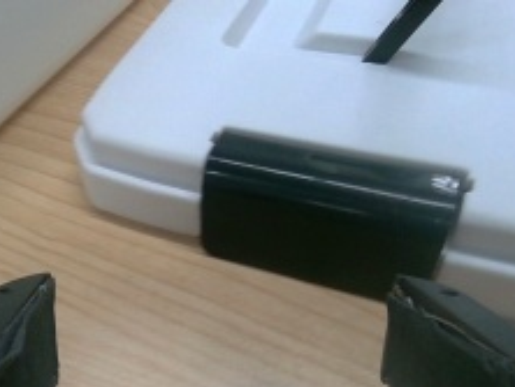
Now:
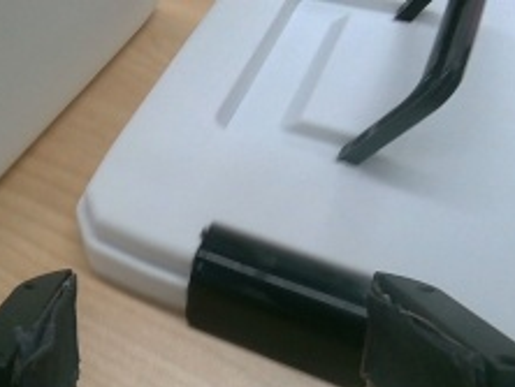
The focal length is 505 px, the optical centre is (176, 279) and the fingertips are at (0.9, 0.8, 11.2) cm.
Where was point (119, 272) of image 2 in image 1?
[122, 198]
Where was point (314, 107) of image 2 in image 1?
[331, 19]
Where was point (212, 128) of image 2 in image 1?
[220, 48]
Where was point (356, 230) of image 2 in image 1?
[391, 122]
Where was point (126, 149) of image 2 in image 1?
[125, 74]
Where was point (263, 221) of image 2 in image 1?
[282, 123]
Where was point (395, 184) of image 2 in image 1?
[432, 75]
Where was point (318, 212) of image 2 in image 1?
[345, 109]
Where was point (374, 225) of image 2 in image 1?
[413, 115]
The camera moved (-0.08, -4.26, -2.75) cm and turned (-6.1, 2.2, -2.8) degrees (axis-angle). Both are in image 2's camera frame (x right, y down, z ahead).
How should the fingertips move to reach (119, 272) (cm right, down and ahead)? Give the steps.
Match in image 1: (122, 198)
Lens distortion: small
Corrected for the turn = (122, 198) rotated by (6.1, -2.2, 2.8) degrees = (106, 138)
Shift in y = 138 - 272 = -134 px
Pixels from centre = 138 - 279 = -141 px
Depth = (focal length * move down - pixels from centre * move ahead) / shift = (505 * (-4.26) - (-141) * (-2.75)) / (-134) = (-2151.3 - 387.75) / (-134) = -2539.05 / (-134) = 18.9 cm
Right of the camera = (x - centre x) * depth / focal length = (119 - 176) * 18.9 / 505 = -2.1 cm
Down from the camera = (y - centre y) * depth / focal length = (272 - 279) * 18.9 / 505 = -0.3 cm
From the fingertips = (right, down, depth) - fingertips = (-2.1, -0.3, 18.9) - (0.9, 0.8, 11.2) = (-3.0, -1.1, 7.7) cm
Between the fingers? no
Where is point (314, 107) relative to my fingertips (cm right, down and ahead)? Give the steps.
Match in image 1: (331, 19)
Lens distortion: small
Corrected for the turn = (331, 19) rotated by (6.1, -2.2, 2.8) degrees = (333, -41)
Shift in y = -41 - 107 = -148 px
Pixels from centre = -41 - 279 = -320 px
Depth = (focal length * move down - pixels from centre * move ahead) / shift = (505 * (-4.26) - (-320) * (-2.75)) / (-148) = (-2151.3 - 880) / (-148) = -3031.3 / (-148) = 20.5 cm
Right of the camera = (x - centre x) * depth / focal length = (314 - 176) * 20.5 / 505 = 5.6 cm
Down from the camera = (y - centre y) * depth / focal length = (107 - 279) * 20.5 / 505 = -7.0 cm
From the fingertips = (right, down, depth) - fingertips = (5.6, -7.0, 20.5) - (0.9, 0.8, 11.2) = (4.7, -7.8, 9.3) cm
Between the fingers? no
